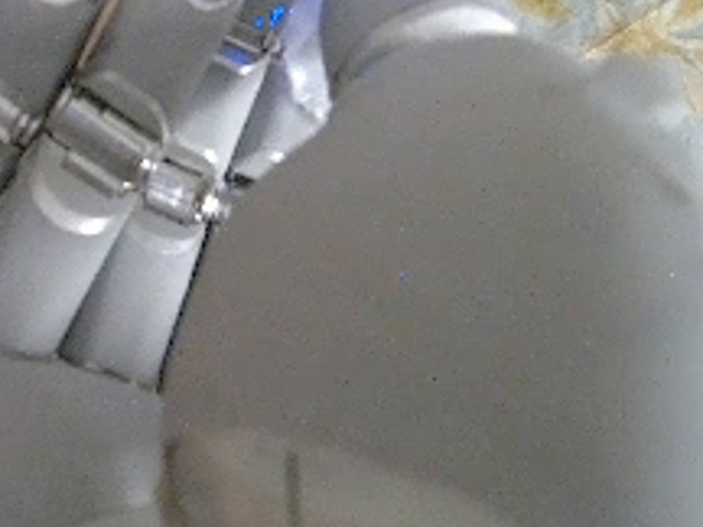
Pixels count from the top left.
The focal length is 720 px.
Between the surface at [37, 209] and the surface at [590, 40], how much farther out is the latter (mm)? No need to be exact.
=> 466mm
Estimate how far from the lens the surface at [89, 1] is. Give it in mm. No need to be exact.
=> 84mm
Depth reading at the surface at [229, 89] (mm)? No need to be exact.
=> 105mm
